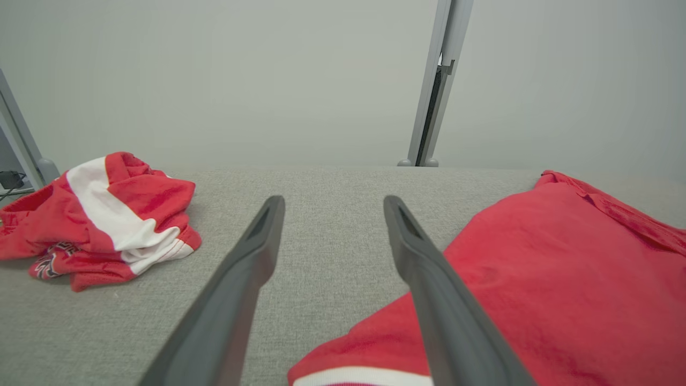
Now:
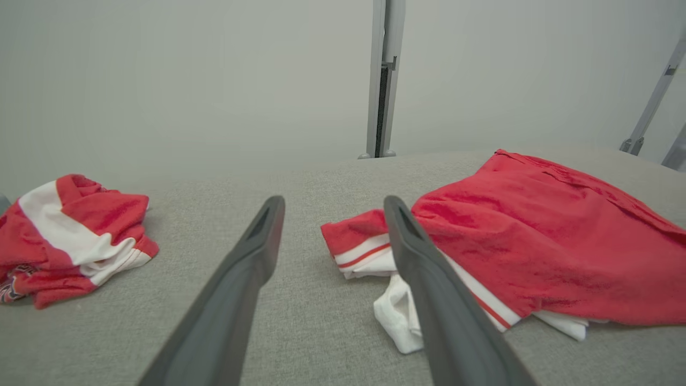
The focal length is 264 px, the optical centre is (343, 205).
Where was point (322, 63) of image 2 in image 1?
[375, 61]
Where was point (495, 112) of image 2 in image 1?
[552, 130]
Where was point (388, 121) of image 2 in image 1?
[435, 128]
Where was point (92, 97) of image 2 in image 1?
[144, 75]
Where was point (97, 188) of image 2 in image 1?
[145, 169]
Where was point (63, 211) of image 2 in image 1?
[109, 190]
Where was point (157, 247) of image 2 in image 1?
[200, 240]
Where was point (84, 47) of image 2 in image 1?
[143, 25]
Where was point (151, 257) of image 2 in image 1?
[193, 250]
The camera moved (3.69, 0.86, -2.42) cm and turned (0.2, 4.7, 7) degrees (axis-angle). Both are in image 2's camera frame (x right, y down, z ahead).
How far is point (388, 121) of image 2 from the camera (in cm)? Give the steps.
Same point in image 1: (435, 128)
Lens distortion: small
With the camera's turn undone = (435, 128) rotated by (-0.2, -4.7, -7) degrees = (402, 122)
Shift in x = 402 - 388 = 14 px
Pixels from centre = 402 - 343 = 59 px
Depth = (focal length * move right - pixels from centre * move ahead) / shift = (264 * 3.69 - 59 * (-2.42)) / 14 = (974.16 - (-142.78)) / 14 = 1116.94 / 14 = 79.8 cm
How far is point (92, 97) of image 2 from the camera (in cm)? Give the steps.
Same point in image 1: (144, 75)
Lens distortion: too large to triangulate
Estimated depth ≈ 61.3 cm
